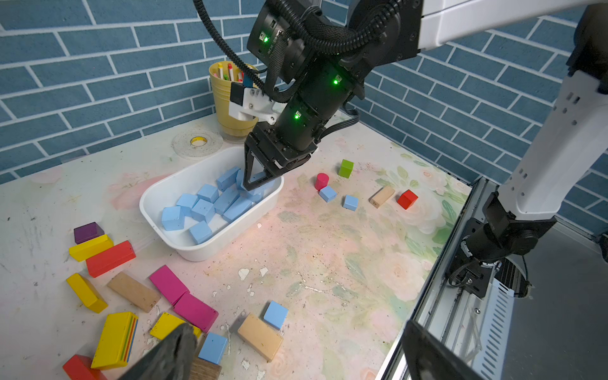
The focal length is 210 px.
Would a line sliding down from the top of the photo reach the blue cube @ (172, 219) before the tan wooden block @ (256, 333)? yes
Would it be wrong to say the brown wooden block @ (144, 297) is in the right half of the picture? yes
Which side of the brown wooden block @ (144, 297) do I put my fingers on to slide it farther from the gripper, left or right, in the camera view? right
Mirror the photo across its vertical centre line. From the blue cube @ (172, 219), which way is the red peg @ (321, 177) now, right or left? left
